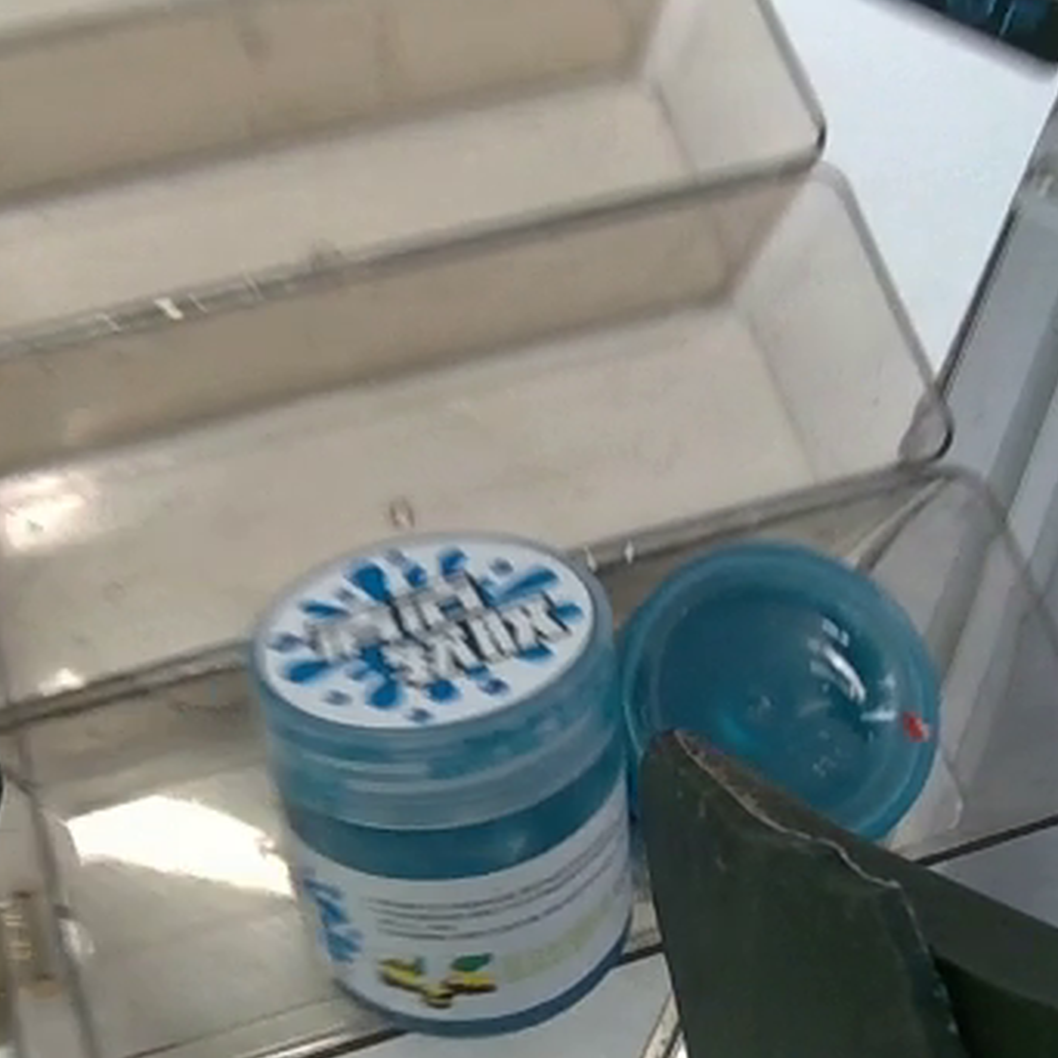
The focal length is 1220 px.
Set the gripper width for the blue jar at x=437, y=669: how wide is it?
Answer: 2.3 inches.
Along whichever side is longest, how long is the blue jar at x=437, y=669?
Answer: 3.6 inches.
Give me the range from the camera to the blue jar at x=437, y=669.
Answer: 7.8 inches.
